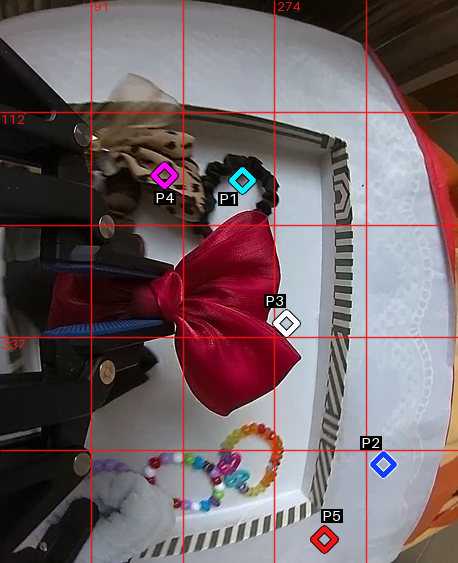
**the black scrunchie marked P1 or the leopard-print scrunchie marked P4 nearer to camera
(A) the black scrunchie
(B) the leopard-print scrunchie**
B

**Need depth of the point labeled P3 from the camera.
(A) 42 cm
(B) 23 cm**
B

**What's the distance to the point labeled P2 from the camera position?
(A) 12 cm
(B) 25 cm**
B

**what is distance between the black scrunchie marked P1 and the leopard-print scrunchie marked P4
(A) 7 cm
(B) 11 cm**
A

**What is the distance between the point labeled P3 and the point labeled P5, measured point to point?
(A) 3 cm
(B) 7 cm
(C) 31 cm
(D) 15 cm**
C

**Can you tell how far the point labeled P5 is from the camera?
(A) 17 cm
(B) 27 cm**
B

